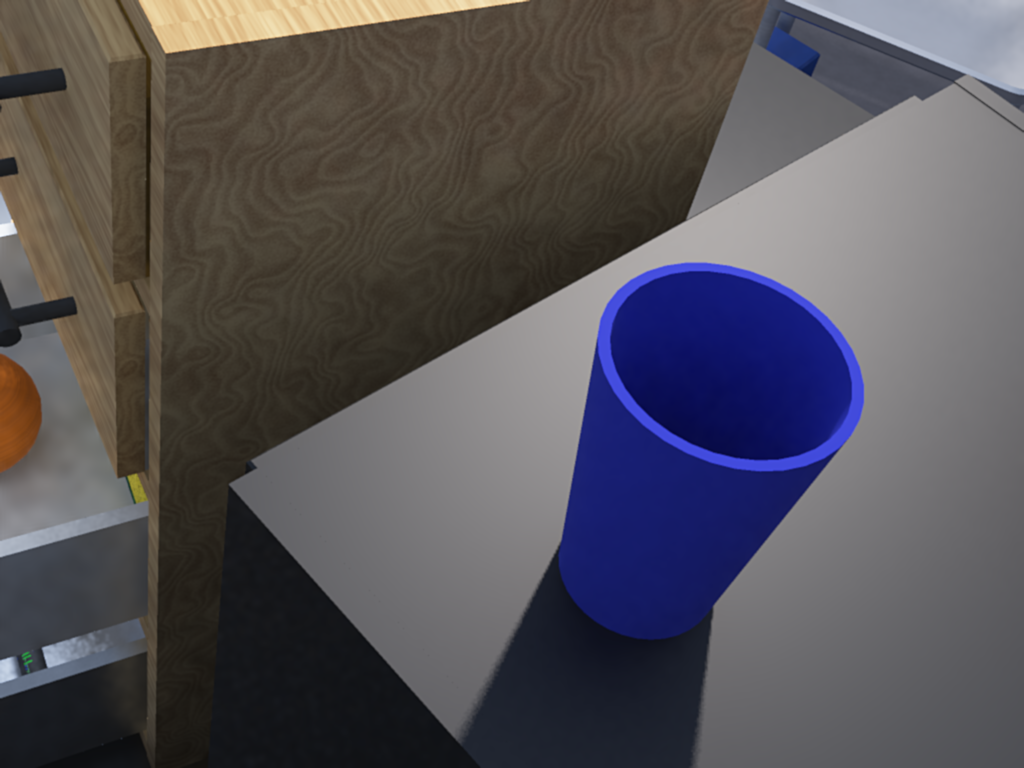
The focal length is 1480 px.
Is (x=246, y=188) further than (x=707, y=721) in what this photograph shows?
Yes

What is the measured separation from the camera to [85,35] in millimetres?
487

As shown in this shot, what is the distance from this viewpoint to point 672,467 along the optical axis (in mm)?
340

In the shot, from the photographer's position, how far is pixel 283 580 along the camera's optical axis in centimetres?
41.5

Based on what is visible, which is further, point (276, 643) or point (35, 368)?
point (35, 368)

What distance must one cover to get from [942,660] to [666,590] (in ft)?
0.310

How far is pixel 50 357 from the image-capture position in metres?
0.817

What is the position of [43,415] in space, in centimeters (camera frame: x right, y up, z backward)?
(-25.0, -1.7, -79.1)

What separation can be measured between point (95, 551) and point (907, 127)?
1.298ft

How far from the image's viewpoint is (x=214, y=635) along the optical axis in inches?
28.69

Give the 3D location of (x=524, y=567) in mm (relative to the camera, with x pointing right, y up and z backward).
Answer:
(4, -51, -415)

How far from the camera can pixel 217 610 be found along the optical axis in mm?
712

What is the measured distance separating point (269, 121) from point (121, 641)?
0.449 metres

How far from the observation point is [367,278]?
57.6 cm

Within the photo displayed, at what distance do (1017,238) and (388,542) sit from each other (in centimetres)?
28.2

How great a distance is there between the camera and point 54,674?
737 millimetres

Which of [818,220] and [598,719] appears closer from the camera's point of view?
[598,719]
